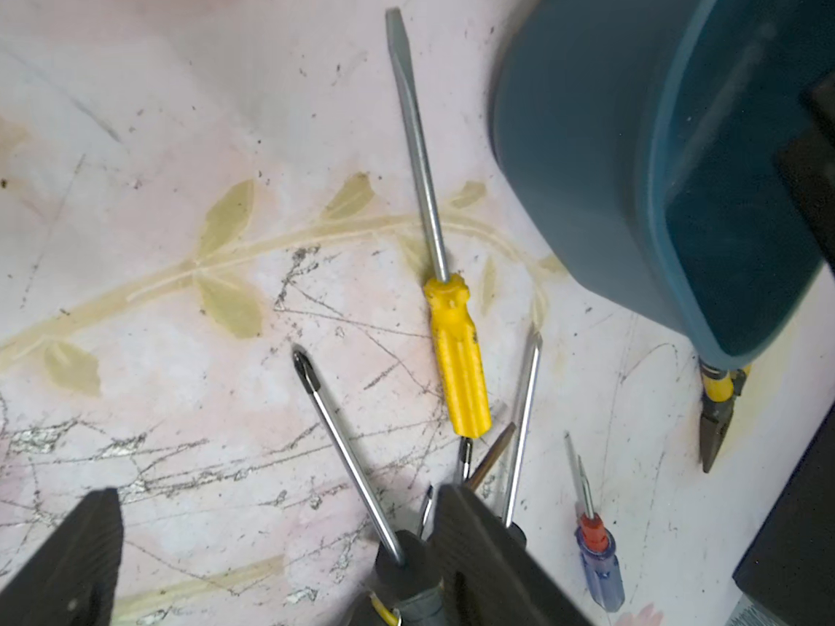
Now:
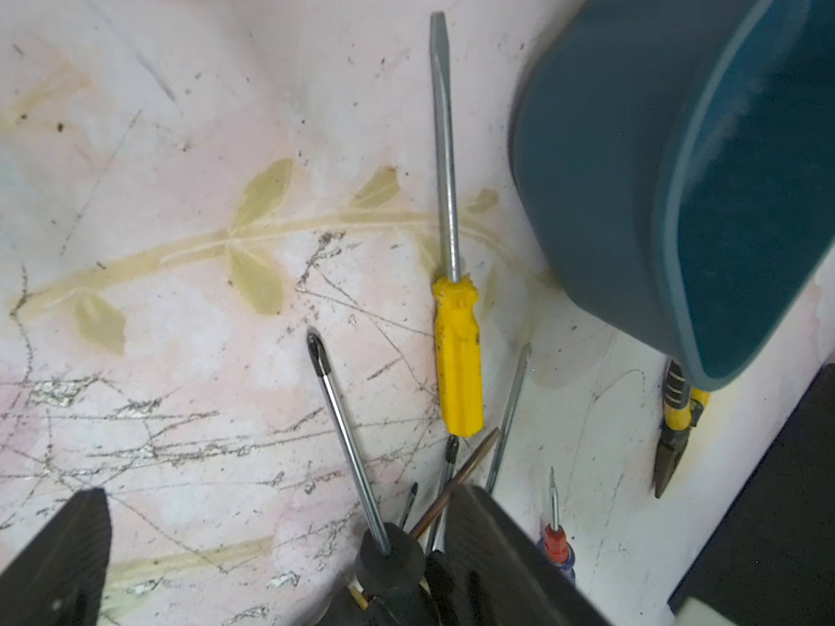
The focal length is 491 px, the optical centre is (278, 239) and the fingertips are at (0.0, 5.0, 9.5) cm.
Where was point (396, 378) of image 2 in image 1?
[396, 384]
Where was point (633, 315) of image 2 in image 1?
[638, 296]
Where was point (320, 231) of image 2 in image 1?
[292, 248]
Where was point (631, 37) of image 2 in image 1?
[601, 8]
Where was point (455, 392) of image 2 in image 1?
[457, 393]
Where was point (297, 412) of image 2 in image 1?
[292, 430]
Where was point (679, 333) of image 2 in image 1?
[683, 314]
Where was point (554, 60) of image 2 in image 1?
[527, 39]
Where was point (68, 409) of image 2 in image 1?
[51, 455]
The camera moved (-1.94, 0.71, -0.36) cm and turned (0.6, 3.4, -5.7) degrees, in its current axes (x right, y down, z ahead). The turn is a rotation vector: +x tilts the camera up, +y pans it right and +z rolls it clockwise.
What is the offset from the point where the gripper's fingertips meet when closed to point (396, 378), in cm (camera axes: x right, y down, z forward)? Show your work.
In image 1: (396, 384)
Lens distortion: small
Corrected for the turn = (396, 384) rotated by (-0.6, -3.4, 5.7) degrees = (351, 397)
Shift in x = 351 - 396 = -45 px
Pixels from centre = 351 - 278 = 73 px
Depth = (focal length * move right - pixels from centre * move ahead) / shift = (491 * (-1.94) - 73 * (-0.36)) / (-45) = (-952.54 - (-26.28)) / (-45) = -926.26 / (-45) = 20.6 cm
Right of the camera ≈ 5.0 cm
Down from the camera ≈ 5.5 cm
Offset = (right, down, depth) - fingertips = (5.0, 5.5, 20.6) - (0.0, 5.0, 9.5) = (5.0, 0.5, 11.1) cm
Between the fingers? no
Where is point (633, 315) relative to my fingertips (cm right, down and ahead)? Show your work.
In image 1: (638, 296)
Lens distortion: small
Corrected for the turn = (638, 296) rotated by (-0.6, -3.4, 5.7) degrees = (588, 332)
Shift in x = 588 - 633 = -45 px
Pixels from centre = 588 - 278 = 310 px
Depth = (focal length * move right - pixels from centre * move ahead) / shift = (491 * (-1.94) - 310 * (-0.36)) / (-45) = (-952.54 - (-111.6)) / (-45) = -840.94 / (-45) = 18.7 cm
Right of the camera ≈ 13.6 cm
Down from the camera ≈ 2.7 cm
Offset = (right, down, depth) - fingertips = (13.6, 2.7, 18.7) - (0.0, 5.0, 9.5) = (13.6, -2.3, 9.2) cm
Between the fingers? no
